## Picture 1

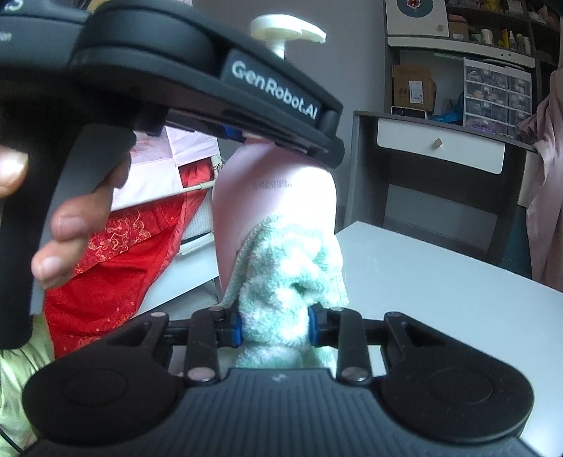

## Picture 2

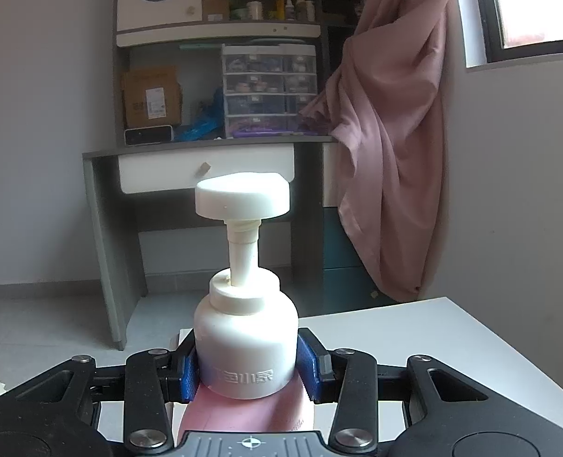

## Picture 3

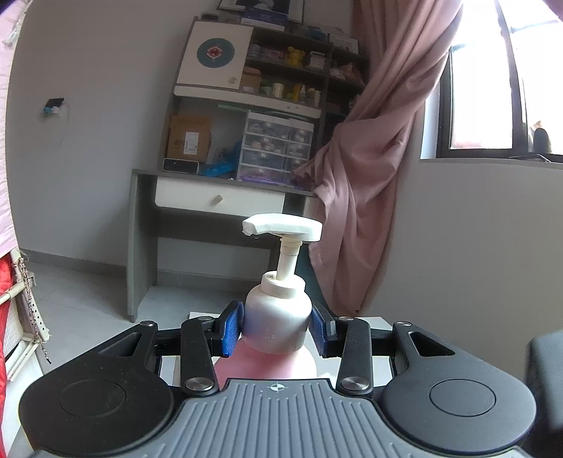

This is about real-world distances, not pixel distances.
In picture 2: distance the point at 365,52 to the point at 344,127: 13 inches.
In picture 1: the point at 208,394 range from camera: 2 inches.
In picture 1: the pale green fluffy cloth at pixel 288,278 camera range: 4 inches.
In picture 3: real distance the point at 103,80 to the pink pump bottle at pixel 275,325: 82 inches.
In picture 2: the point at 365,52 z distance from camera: 45 inches.
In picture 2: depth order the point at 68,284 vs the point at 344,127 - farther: The point at 68,284.
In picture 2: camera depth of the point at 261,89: 53 inches.
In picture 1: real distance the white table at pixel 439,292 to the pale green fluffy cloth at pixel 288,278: 10 inches.
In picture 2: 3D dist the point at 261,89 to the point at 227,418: 55 inches.
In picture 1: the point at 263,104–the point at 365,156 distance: 51 inches.
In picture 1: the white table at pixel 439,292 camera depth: 11 inches.
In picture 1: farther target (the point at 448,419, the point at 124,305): The point at 124,305.
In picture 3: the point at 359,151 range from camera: 47 inches.
